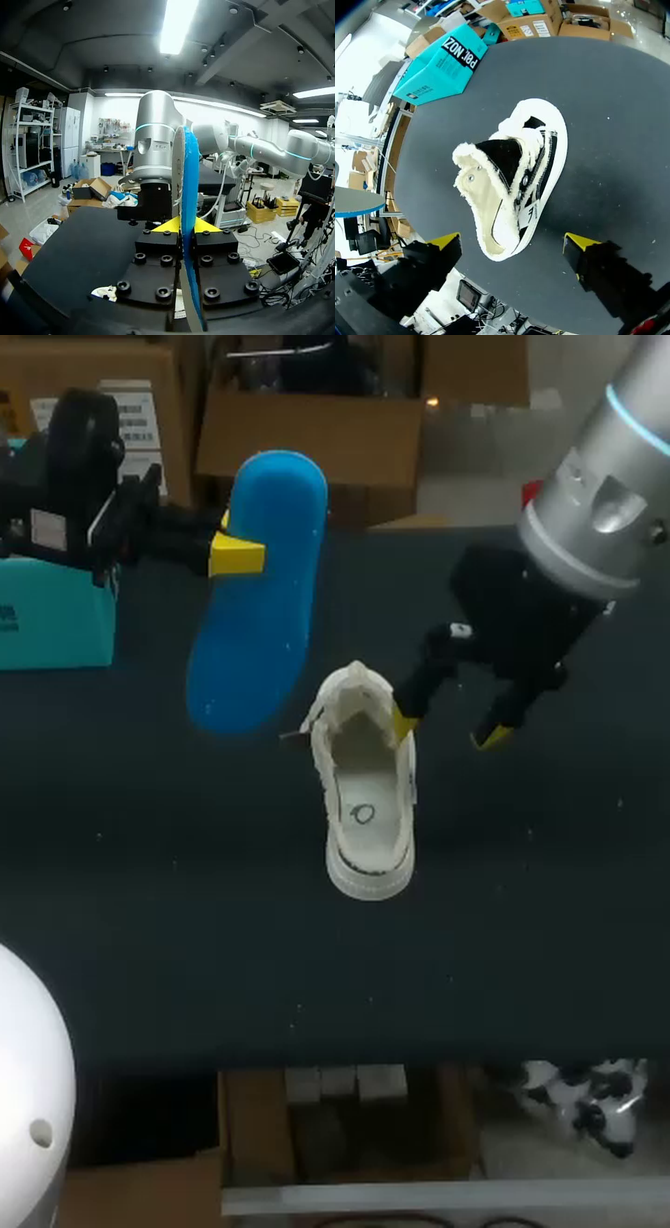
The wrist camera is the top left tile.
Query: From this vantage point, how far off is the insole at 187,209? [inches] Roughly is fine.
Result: about 3 in
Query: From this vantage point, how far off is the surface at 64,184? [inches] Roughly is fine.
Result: about 116 in
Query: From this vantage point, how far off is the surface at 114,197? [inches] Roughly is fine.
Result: about 53 in
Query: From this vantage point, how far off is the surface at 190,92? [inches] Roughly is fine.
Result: about 164 in
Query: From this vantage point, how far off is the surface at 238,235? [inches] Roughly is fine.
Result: about 64 in
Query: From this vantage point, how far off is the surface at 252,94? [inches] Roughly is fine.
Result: about 165 in
